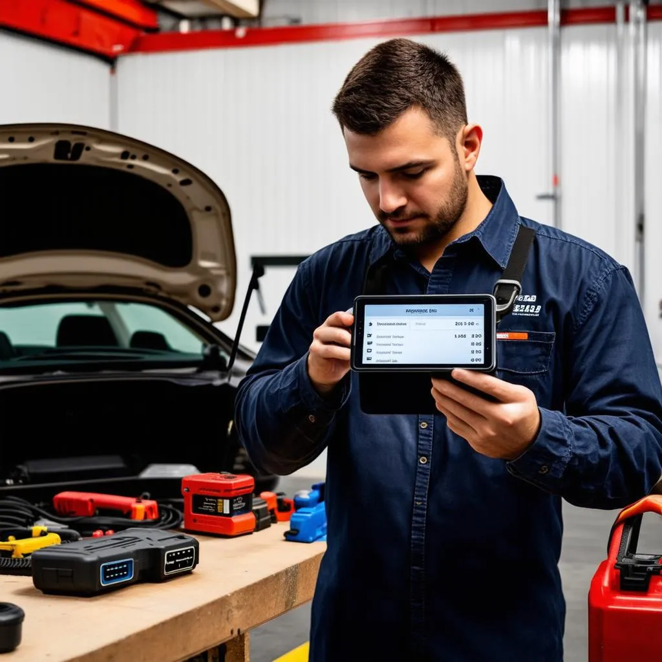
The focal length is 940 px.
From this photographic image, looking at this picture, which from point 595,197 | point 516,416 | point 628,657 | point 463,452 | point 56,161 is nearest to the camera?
point 516,416

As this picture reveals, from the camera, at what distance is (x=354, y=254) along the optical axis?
154 centimetres

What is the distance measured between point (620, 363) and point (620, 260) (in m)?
6.20

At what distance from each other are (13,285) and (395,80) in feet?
8.02

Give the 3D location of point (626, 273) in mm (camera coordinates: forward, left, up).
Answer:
(1413, -443, 86)

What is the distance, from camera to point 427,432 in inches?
54.0

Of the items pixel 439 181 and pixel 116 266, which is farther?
pixel 116 266

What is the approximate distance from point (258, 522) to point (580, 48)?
20.3 feet

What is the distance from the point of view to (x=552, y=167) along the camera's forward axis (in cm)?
737

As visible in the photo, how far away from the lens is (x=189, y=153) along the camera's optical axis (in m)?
8.39

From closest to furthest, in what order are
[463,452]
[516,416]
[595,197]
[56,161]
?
[516,416] < [463,452] < [56,161] < [595,197]

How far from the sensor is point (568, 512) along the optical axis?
5449 millimetres

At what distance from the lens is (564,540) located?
4.74 m

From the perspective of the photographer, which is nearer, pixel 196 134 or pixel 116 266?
pixel 116 266

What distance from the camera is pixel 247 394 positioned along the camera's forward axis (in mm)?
1531

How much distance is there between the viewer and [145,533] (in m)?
1.80

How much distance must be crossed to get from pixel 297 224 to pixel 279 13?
1931mm

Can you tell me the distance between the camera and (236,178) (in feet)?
27.2

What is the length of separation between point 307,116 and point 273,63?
54cm

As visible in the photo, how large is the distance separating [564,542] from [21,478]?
2613mm

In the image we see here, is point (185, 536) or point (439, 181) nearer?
point (439, 181)

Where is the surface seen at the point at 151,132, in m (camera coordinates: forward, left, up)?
(8.49, 1.62, 1.79)

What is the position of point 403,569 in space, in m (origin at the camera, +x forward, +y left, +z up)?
(1.36, -0.10, -0.34)
